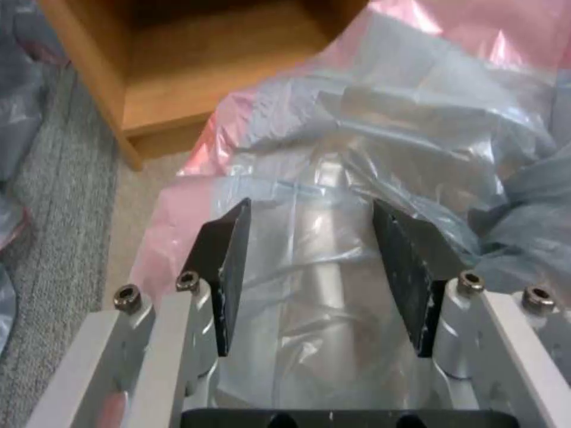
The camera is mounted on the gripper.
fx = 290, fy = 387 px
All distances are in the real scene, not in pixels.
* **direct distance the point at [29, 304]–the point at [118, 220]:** 14 cm.
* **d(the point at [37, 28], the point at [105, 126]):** 22 cm.
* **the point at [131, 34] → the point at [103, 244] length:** 28 cm.
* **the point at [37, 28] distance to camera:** 56 cm.
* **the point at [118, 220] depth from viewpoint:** 45 cm.
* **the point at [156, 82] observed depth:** 46 cm.
